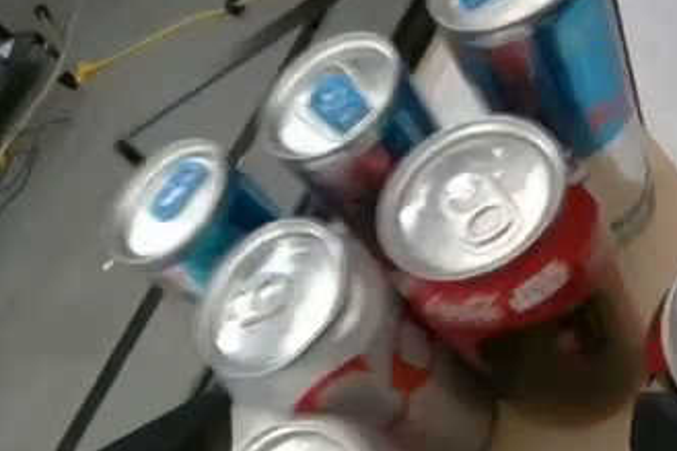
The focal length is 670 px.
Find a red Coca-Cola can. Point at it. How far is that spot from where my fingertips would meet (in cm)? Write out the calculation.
Where the fingertips would meet: pixel (427, 419), depth ≈ 11.0 cm
Red Coca-Cola can: pixel (494, 237), depth ≈ 17.2 cm
Forward = object depth − fingertip depth = 17.2 − 11.0 = 6.2 cm
Right of the fingertips ≈ 2.3 cm
Down from the fingertips ≈ -3.6 cm
Total distance = √(forward² + right² + down²) = √(6.2² + 2.3² + (-3.6)²) = 7.5 cm
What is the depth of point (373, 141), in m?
0.203
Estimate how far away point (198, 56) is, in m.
2.288
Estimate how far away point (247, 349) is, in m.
0.195
